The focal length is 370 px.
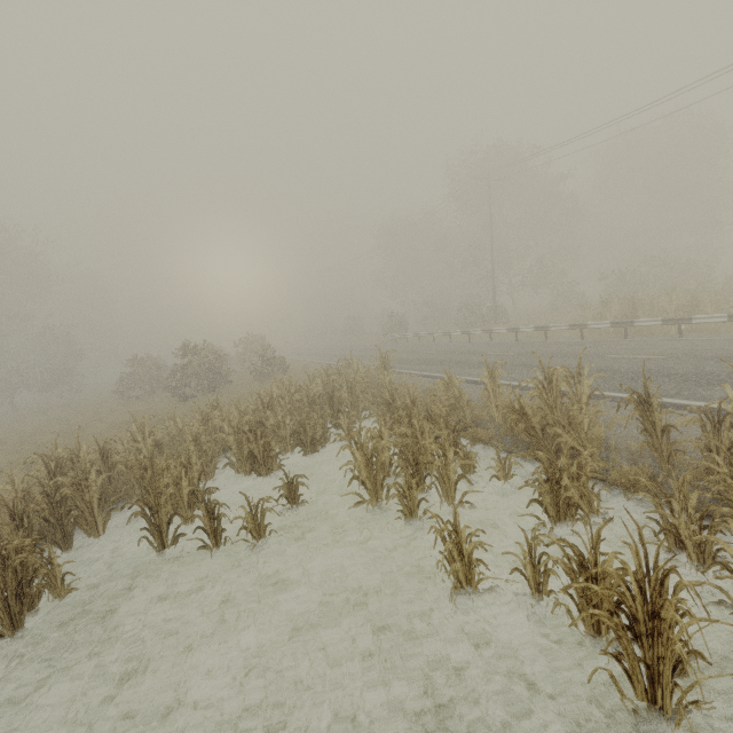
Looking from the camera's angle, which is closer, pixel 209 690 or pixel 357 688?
pixel 357 688

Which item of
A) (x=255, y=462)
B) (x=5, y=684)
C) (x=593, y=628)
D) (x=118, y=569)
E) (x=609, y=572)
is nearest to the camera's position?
(x=609, y=572)

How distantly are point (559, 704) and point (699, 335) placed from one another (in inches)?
651

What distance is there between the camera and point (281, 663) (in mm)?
4766

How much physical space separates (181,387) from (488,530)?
21.1 metres

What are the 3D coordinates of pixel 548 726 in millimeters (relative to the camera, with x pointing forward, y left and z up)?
(3547, -1757, -3486)

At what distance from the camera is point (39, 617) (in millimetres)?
6000

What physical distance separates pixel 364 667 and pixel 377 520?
9.42 feet

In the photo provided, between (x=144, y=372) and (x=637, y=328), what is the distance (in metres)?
31.4

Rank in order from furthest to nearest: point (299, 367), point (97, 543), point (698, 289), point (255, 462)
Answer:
1. point (299, 367)
2. point (698, 289)
3. point (255, 462)
4. point (97, 543)

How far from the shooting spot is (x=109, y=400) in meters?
31.3

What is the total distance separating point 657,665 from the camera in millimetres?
3012

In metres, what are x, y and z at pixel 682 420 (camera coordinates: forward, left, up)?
(7.45, -6.41, -1.11)

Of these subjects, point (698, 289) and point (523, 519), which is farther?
point (698, 289)

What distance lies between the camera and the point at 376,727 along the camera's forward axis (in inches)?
150

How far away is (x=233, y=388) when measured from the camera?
75.2 ft

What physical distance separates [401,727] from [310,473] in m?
6.60

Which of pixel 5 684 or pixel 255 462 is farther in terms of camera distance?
pixel 255 462

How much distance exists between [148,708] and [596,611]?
5.21 m

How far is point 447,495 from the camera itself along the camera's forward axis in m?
6.73

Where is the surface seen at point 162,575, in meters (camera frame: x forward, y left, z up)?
(6.77, 3.78, -3.86)

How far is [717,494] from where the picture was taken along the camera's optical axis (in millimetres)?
4820
